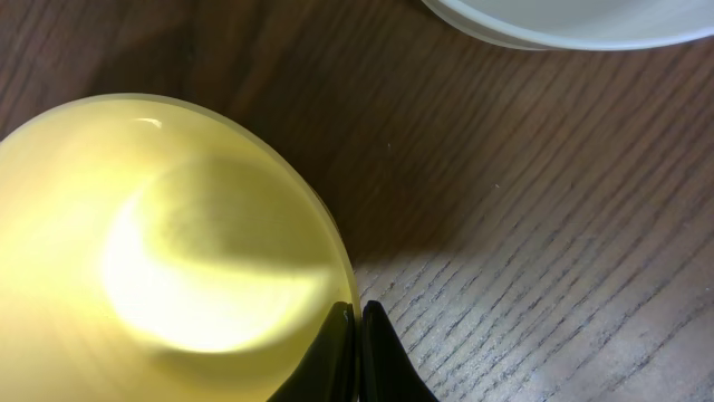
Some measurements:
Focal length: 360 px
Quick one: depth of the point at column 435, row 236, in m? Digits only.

0.126

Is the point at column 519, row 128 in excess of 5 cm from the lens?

yep

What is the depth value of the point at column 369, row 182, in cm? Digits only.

12.7

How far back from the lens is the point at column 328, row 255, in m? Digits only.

0.126

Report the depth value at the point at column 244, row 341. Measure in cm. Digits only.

13.4

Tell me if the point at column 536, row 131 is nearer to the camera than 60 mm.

nope

